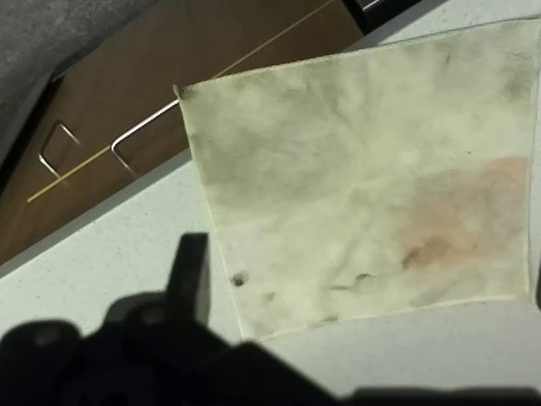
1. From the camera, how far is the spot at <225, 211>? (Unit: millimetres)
557 mm
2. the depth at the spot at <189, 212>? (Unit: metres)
0.556 m
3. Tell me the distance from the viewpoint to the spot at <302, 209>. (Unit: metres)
0.562 m
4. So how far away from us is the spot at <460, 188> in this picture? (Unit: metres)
0.560 m
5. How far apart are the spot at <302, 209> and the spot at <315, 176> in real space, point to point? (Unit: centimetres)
3.7 cm
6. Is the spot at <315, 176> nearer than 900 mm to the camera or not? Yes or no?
yes
